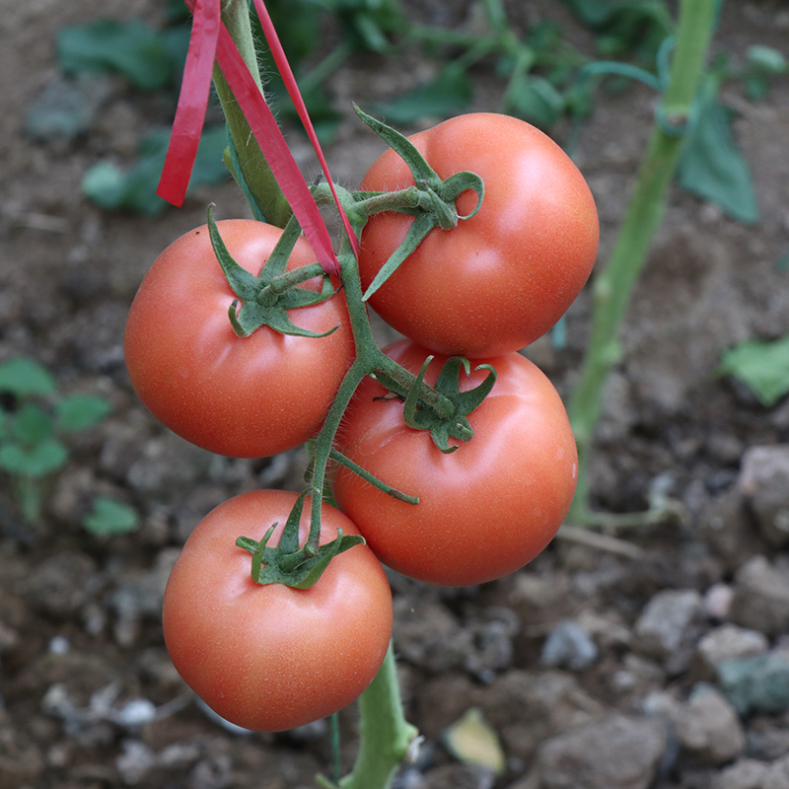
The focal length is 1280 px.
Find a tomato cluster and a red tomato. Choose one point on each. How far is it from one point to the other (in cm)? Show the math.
Tomato cluster: pixel (377, 424), depth ≈ 37.7 cm
Red tomato: pixel (464, 482), depth ≈ 37.0 cm
Difference in the image plane ≈ 3.0 cm
Depth difference = 37.7 - 37.0 = 0.7 cm
Total distance = sqrt(difference in the image plane^2 + depth difference^2) = sqrt(3.0^2 + 0.7^2) = 3.1 cm
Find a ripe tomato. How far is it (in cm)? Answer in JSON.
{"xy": [487, 248], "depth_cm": 35.4}
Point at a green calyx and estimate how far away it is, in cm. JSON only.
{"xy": [417, 199], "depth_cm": 34.7}
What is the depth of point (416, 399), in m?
0.357
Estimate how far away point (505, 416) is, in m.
0.376
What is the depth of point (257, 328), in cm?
35.1
